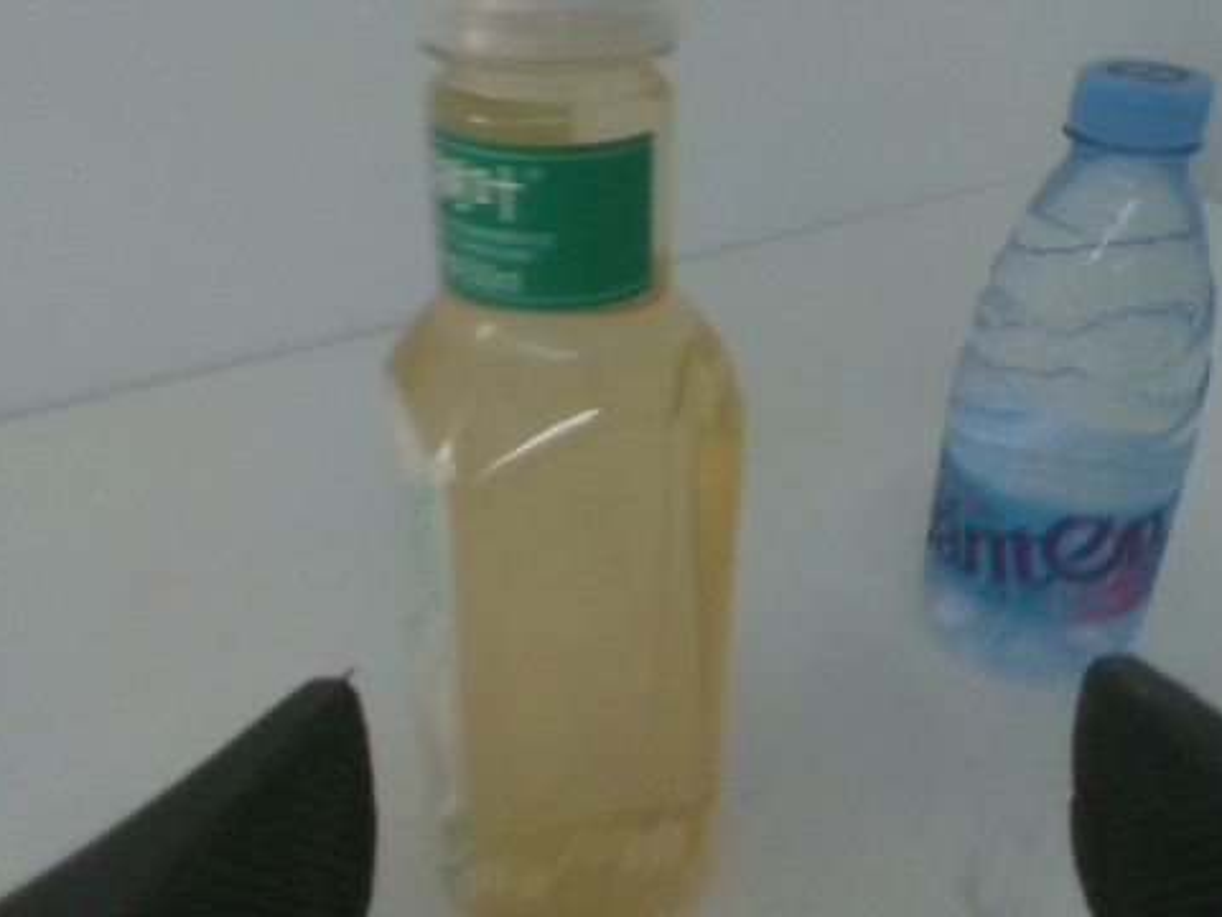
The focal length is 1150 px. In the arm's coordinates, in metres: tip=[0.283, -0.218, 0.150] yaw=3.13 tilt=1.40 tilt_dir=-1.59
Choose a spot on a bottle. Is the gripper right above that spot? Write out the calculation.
Bottle: at (1083, 365)
Where the gripper would land: below the picture
Offset right in the picture ≈ 0.098 m
Offset up in the picture ≈ 0.167 m
Picture right, in the arm's axes = (cos(yaw), sin(yaw)) = (cos(3.13), sin(3.13)) = (-1.000, 0.012)
Picture up, in the arm's axes = (-sin(yaw), cos(yaw)) = (-0.012, -1.000)
Move = offset right × picture right + offset up × picture up = 0.098 × (-1.000, 0.012) + 0.167 × (-0.012, -1.000) = (-0.100, -0.166) m
Goal = tip + move = (0.283, -0.218) + (-0.100, -0.166) = (0.183, -0.384) m
Length of the move = √((-0.100)² + (-0.166)²) = 0.194 m
Lined up (within 0.02 m)? 0.194 ≥ 0.02, so no
